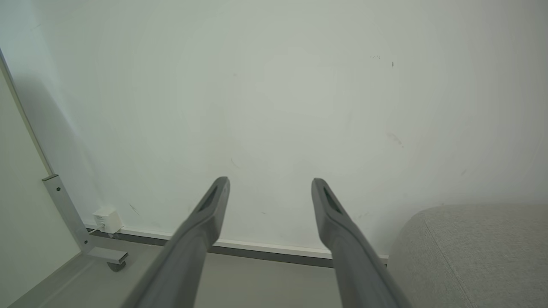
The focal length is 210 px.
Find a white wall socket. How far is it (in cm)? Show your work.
Position in the image: (105, 216)
Endpoints: (101, 207), (113, 233)
Apparent size = √((113 - 101)² + (233 - 207)²) = 29 px
Physical size ≈ 10.5 cm
Distance from the camera = focal length · physical size / apparent size = 210 · 10.5 / 29 = 76.0 cm
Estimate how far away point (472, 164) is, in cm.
45.6
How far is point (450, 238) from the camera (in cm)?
31.8
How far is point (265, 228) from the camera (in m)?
0.647
